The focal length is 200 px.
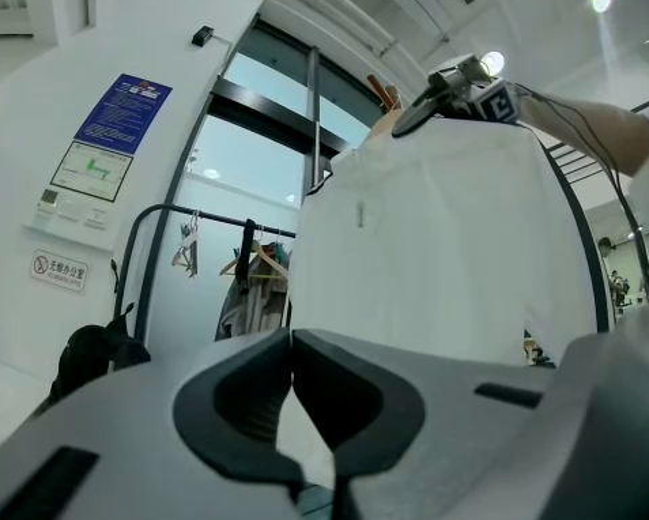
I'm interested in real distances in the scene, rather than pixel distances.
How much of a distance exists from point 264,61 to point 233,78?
0.612 metres

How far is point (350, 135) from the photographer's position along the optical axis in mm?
2037

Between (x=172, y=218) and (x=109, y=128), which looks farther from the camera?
(x=172, y=218)

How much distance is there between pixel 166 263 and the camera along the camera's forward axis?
856mm

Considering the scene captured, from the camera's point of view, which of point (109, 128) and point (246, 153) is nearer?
point (109, 128)

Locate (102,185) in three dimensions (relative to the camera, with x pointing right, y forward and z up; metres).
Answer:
(-0.806, 0.462, 0.249)

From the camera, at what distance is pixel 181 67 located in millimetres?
653

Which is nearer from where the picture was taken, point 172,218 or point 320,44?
point 172,218

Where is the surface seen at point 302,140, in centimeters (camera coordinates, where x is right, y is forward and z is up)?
(-16.4, 156.4, 101.2)

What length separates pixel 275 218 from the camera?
52.94 inches

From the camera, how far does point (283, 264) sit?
80.9 centimetres

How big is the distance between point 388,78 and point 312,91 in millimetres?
1831

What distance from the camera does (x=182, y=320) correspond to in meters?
0.888

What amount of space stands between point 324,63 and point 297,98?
132.3 cm

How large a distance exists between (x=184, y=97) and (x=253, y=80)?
104.3cm

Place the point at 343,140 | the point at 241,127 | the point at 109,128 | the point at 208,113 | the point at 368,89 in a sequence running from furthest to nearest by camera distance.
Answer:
1. the point at 368,89
2. the point at 343,140
3. the point at 241,127
4. the point at 208,113
5. the point at 109,128

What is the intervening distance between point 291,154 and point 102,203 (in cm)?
138.7

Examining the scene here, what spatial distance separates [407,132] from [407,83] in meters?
4.073

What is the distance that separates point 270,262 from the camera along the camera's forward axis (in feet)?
2.463

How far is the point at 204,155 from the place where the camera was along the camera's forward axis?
106.0 cm

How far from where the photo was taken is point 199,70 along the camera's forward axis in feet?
2.371

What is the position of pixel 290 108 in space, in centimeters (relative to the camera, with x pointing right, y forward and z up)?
(-27.9, 157.6, 140.1)

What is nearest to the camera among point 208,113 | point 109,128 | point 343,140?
point 109,128
